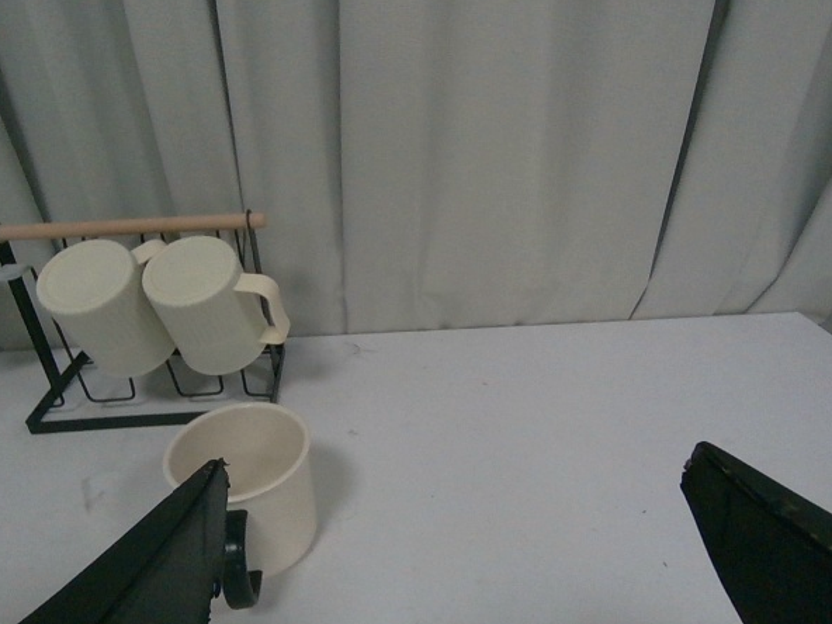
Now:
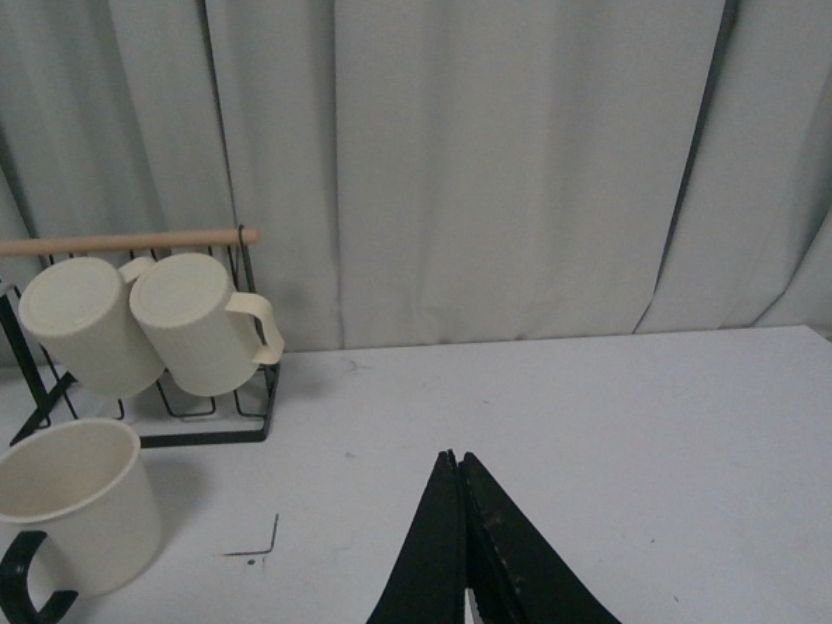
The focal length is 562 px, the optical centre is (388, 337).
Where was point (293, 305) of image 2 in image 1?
[297, 290]
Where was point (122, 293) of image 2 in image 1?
[135, 273]
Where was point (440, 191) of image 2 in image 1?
[441, 179]
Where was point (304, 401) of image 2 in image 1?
[308, 382]
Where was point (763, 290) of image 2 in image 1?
[757, 277]
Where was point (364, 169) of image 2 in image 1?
[367, 157]
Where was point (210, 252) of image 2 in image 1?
[218, 235]
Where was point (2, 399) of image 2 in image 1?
[16, 380]
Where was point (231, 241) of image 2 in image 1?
[238, 225]
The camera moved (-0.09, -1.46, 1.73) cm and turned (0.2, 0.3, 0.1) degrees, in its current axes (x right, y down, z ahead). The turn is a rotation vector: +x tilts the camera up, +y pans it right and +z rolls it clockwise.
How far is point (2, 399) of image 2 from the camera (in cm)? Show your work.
In image 1: (16, 380)
Lens distortion: small
Without the rotation = (16, 380) rotated by (-0.2, -0.3, -0.1) degrees = (12, 383)
Disparity in y = 383 - 399 = -16 px
Pixels from centre = 383 - 337 = 46 px
Depth = (focal length × move down - pixels from centre × move ahead) / disparity = (562 × (-1.46) - 46 × 1.73) / (-16) = (-820.52 - 79.58) / (-16) = -900.1 / (-16) = 56.3 cm
